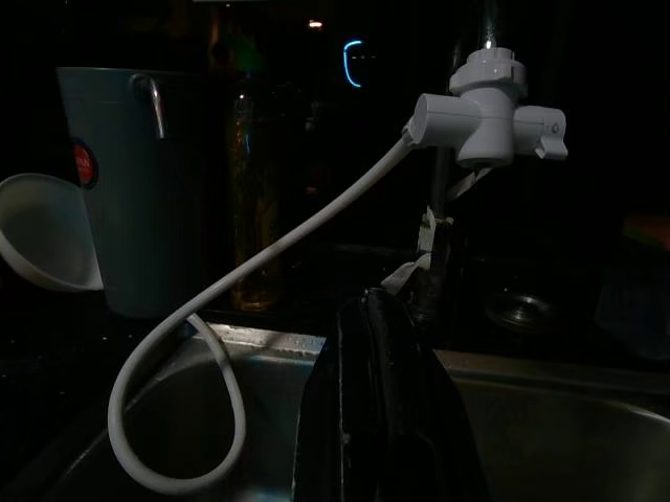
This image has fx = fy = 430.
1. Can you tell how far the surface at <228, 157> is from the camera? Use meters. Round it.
About 0.40 meters from the camera.
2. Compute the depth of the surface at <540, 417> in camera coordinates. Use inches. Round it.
Close to 15 inches.
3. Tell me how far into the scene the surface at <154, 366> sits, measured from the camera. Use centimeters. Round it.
About 39 centimeters from the camera.
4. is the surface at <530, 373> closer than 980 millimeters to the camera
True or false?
true
